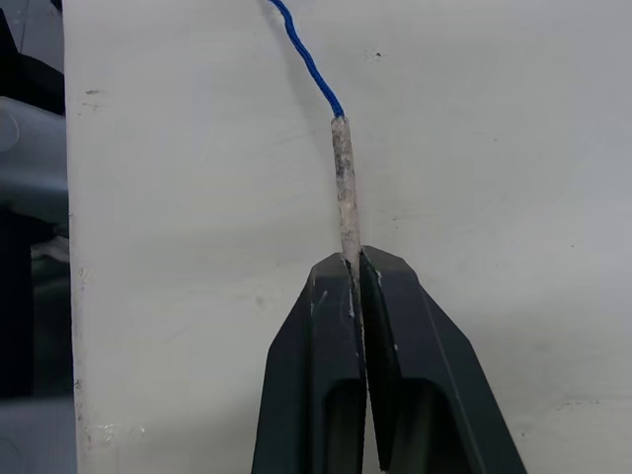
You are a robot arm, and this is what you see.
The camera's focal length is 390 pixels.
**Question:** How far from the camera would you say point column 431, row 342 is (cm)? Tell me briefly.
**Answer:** From where the picture was taken, point column 431, row 342 is about 6.4 centimetres away.

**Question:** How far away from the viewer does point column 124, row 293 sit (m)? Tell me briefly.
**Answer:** From the lens, point column 124, row 293 is about 0.107 metres away.

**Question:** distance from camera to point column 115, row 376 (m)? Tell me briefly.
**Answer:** The distance from the camera to point column 115, row 376 is 0.098 metres.

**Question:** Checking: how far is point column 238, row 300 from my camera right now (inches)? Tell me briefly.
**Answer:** The camera sees point column 238, row 300 at a depth of 4.2 inches.

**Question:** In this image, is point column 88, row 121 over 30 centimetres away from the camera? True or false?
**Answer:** false

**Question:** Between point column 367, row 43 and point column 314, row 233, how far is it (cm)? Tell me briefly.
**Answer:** The 3D distance between point column 314, row 233 and point column 367, row 43 comes to 7.9 centimetres.

